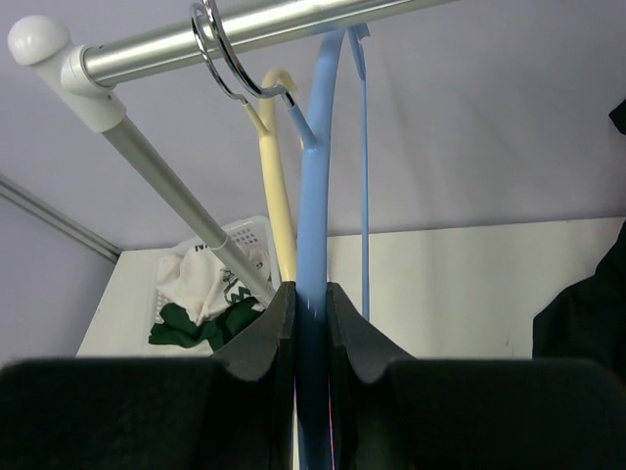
- How much distance lies between the spot at pixel (177, 185) and the spot at pixel (373, 424), point to point?
A: 6 cm
B: 28 cm
C: 60 cm
D: 13 cm
- B
- How much distance lies between the spot at pixel (212, 141) and the spot at pixel (609, 315), point to point?
A: 59 cm
B: 30 cm
- A
- How much distance lies between the spot at pixel (394, 321) and the spot at pixel (426, 318), point to point?
A: 3 cm
B: 5 cm
- B
- The spot at pixel (394, 321) is how far from the camera?
A: 255 cm
B: 32 cm
C: 127 cm
D: 63 cm
- D
- Who's closer to the camera, the spot at pixel (212, 141) or the spot at pixel (177, 185)?
A: the spot at pixel (177, 185)
B: the spot at pixel (212, 141)
- A
